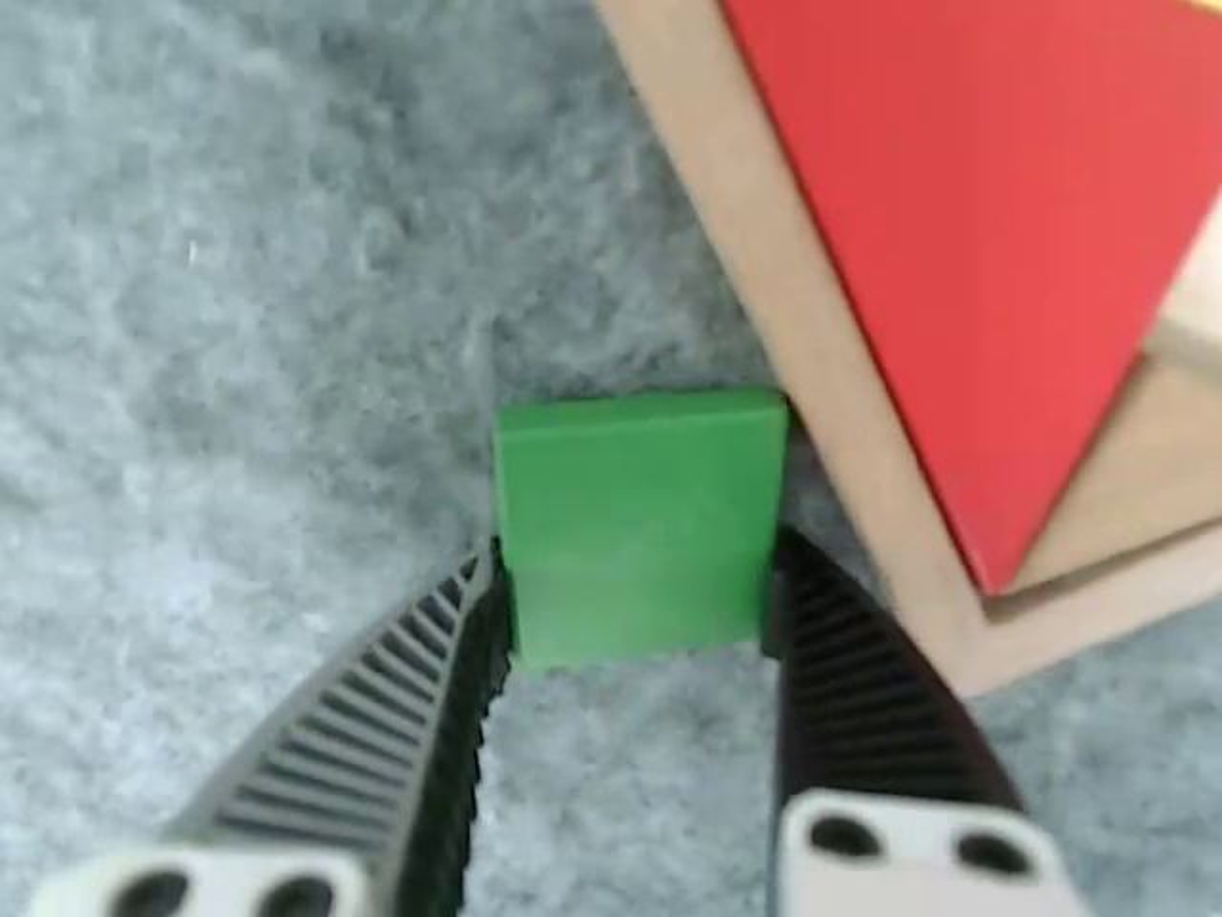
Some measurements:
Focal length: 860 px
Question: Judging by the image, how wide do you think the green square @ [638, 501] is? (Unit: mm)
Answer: I'd put it at 33 mm.

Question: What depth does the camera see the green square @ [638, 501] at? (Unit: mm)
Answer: The camera is 104 mm from the green square @ [638, 501].

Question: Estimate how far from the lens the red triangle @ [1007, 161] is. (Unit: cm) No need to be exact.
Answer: Depth: 9 cm.

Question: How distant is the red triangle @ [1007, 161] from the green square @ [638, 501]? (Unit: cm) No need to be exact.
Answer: Somewhere around 5 cm.

